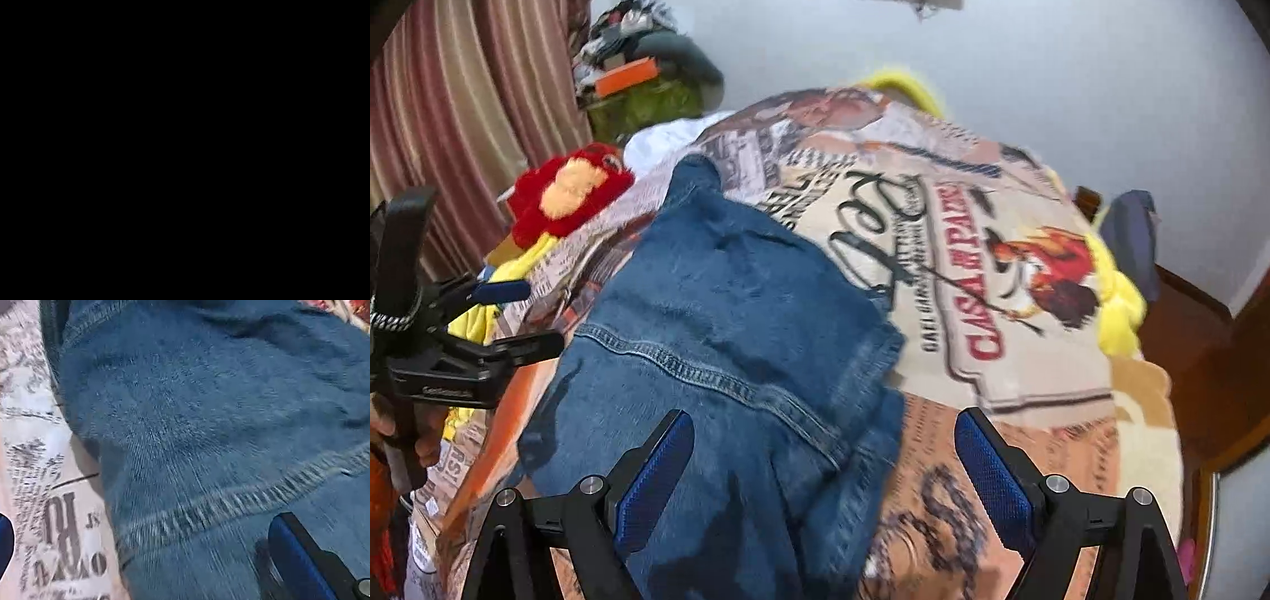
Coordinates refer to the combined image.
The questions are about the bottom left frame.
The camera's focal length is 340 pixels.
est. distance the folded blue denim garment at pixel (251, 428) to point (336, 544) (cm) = 6.9
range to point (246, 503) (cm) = 14.6
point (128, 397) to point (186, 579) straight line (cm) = 9.7
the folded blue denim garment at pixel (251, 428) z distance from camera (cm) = 16.6
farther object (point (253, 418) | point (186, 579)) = point (253, 418)
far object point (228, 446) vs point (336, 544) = point (228, 446)
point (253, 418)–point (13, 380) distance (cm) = 21.6
